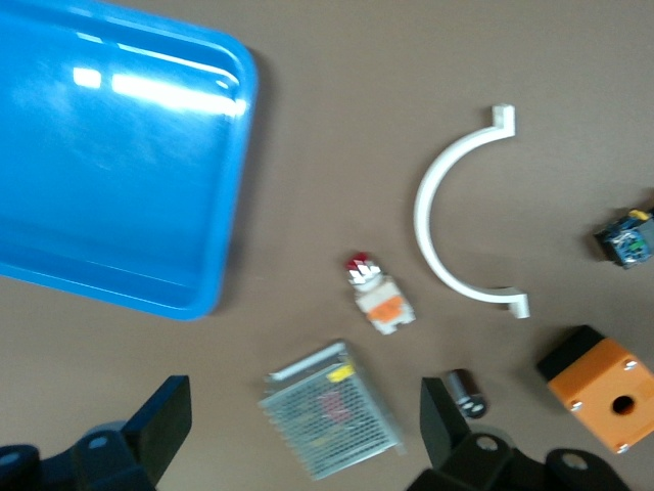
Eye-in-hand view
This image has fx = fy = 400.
In this image, the blue tray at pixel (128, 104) sits on the gripper's left.
For the jaws to point directly at the blue tray, the camera frame direction is up.
Moving straight along its axis, the tool tip reaches the level of the blue tray after 222 millimeters.
